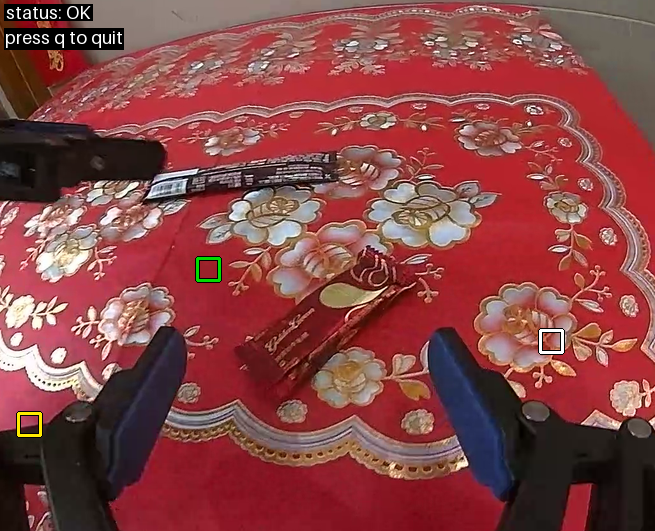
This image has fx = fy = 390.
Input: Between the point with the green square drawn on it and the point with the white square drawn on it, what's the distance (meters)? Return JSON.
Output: {"value_m": 0.183}
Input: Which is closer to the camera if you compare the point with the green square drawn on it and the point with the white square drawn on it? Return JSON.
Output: {"value": "point with the white square drawn on it"}
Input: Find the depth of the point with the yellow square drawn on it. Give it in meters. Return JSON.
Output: {"value_m": 0.164}
